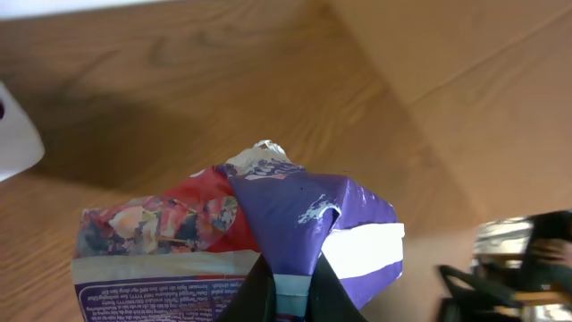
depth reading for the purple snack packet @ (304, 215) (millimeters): 80
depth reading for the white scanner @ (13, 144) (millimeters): 248
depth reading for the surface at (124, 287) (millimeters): 102
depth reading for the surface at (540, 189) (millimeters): 731
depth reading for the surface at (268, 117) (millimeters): 508
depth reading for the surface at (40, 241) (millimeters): 274
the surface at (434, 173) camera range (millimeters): 784
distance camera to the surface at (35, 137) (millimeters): 261
